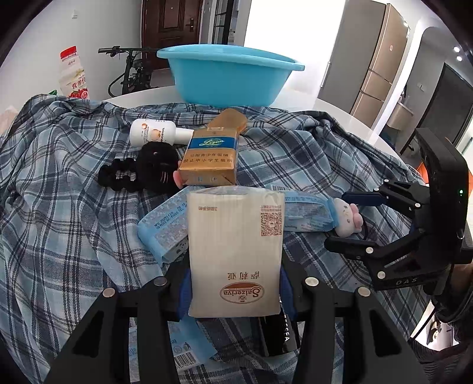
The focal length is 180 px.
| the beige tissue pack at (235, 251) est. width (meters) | 0.05 |
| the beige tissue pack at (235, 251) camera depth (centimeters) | 9 |
